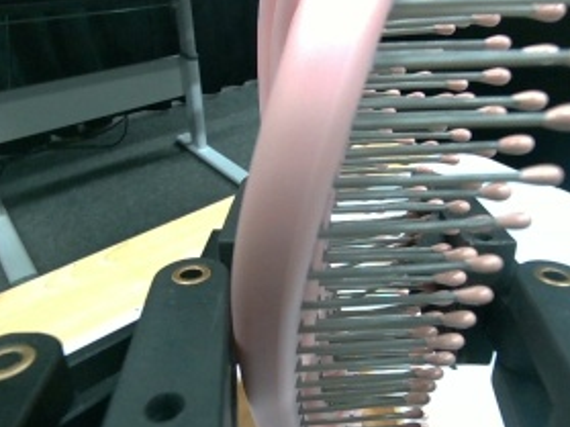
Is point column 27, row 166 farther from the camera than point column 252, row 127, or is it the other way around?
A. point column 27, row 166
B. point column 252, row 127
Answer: B
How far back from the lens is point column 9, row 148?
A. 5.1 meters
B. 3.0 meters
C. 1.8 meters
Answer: C
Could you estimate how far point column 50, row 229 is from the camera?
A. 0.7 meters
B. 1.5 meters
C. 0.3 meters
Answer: B
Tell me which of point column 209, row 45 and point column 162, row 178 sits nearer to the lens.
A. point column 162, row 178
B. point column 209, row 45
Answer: A
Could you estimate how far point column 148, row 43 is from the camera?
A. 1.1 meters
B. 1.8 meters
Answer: B
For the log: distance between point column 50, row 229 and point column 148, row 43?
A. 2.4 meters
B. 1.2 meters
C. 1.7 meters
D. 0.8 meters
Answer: D
